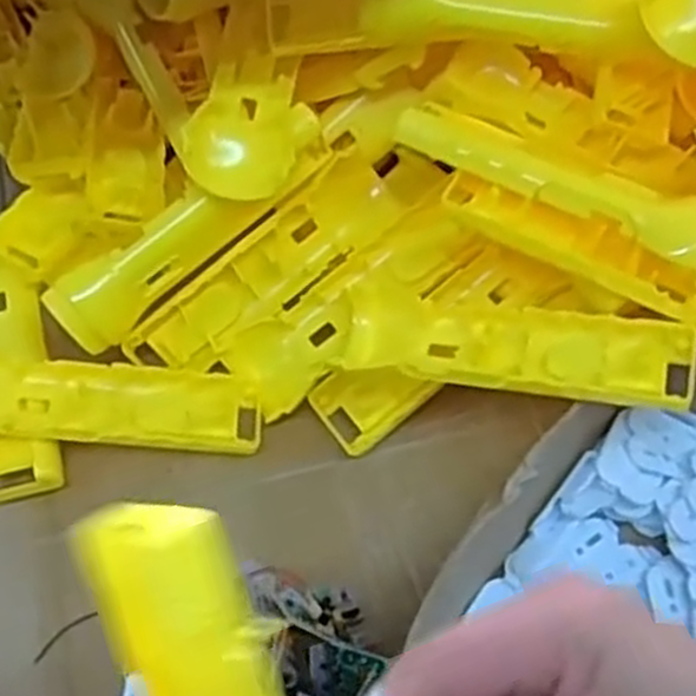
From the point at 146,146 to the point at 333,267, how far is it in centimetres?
13.3

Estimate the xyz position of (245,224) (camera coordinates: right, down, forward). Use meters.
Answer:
(-0.053, -0.064, 0.479)

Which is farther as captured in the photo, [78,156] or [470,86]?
[78,156]

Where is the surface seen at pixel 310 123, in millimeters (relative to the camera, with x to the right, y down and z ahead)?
(-19, -113, 464)

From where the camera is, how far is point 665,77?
1.476 feet

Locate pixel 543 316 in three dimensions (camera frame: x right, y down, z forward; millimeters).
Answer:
(91, -15, 429)

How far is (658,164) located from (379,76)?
150 millimetres

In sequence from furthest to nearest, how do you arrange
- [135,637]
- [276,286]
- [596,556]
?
[276,286], [596,556], [135,637]

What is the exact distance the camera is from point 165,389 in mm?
479

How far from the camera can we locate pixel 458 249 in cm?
48.9

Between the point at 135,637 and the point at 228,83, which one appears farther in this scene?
the point at 228,83

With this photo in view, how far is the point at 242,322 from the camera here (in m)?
0.493

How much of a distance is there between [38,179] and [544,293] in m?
0.283

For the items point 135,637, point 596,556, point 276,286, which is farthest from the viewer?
point 276,286

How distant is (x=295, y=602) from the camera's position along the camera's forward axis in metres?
0.399

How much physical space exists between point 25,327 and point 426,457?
22.6 centimetres

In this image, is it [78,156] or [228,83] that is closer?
[228,83]

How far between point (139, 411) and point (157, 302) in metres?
0.057

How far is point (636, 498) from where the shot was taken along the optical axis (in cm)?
43.6

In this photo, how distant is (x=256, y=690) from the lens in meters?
0.213

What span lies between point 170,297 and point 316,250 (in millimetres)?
82

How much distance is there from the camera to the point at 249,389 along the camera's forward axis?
49.0cm

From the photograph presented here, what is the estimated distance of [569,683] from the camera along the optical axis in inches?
8.76
